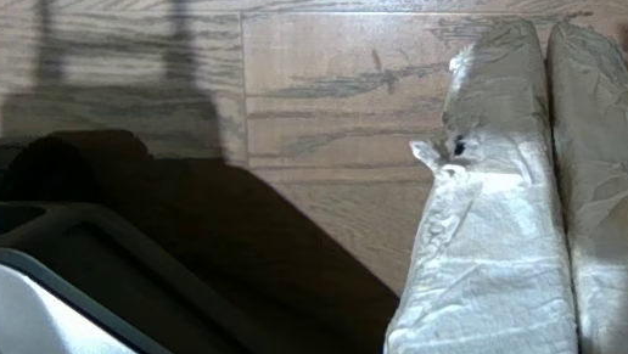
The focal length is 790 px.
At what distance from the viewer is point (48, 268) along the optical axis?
14.99 inches

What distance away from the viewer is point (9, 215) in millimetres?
437

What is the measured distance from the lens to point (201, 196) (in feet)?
2.065

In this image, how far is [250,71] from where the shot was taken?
1.945 feet

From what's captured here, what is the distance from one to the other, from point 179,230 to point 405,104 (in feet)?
0.661

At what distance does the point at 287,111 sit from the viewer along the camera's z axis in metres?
0.595

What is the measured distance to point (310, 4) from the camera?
1.865 ft

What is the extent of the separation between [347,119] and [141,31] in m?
0.162

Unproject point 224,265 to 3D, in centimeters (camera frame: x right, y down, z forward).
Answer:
(-6.5, 6.6, 64.2)

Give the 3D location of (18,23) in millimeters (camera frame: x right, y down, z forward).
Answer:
(-211, -114, 621)

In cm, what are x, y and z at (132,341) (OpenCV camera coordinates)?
(-7.9, 7.2, 38.7)

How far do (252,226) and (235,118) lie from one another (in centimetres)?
8.5

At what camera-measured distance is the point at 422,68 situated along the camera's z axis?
0.563m

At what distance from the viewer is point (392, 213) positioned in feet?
1.973

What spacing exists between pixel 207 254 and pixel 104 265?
0.231 metres

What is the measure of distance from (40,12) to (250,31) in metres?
0.154

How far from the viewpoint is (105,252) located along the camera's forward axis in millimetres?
420
